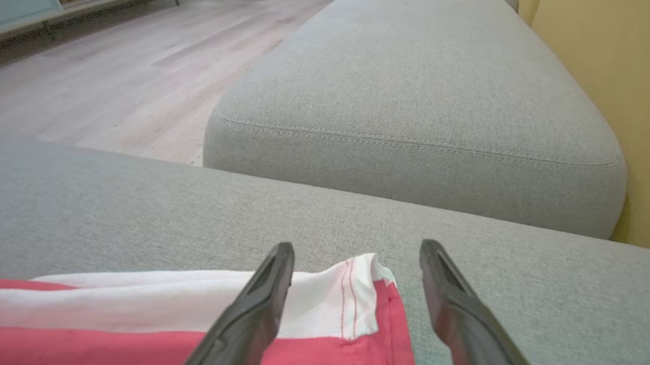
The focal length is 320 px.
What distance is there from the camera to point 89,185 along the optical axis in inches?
9.74

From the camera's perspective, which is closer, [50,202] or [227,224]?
[227,224]

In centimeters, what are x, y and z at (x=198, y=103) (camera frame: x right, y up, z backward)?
(-47.3, 29.2, -127.3)

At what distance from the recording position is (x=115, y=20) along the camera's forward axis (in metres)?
2.37

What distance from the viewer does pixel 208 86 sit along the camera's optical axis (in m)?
1.40

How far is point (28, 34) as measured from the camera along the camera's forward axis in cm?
211.0

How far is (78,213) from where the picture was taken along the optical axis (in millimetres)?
218

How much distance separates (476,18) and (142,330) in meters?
0.84

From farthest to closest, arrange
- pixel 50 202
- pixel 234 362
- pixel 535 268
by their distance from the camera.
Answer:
pixel 50 202
pixel 535 268
pixel 234 362

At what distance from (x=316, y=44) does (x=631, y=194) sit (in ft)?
1.68

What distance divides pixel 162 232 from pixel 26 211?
0.342 feet

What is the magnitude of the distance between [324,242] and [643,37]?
22.28 inches

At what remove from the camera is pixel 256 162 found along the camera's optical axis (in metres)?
0.43

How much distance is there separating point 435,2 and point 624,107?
22.70 inches

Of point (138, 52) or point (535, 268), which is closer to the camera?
point (535, 268)

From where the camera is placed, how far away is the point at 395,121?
1.279 feet

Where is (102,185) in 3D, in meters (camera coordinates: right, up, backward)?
(-0.164, -0.003, -0.246)

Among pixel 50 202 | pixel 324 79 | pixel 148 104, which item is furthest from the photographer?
pixel 148 104

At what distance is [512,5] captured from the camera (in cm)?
125.4

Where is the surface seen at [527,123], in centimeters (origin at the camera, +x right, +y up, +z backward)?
(24.9, 7.3, -37.8)

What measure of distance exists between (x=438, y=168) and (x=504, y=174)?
0.262ft

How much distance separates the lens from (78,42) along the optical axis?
198.3 cm

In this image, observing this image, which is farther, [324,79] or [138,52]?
[138,52]
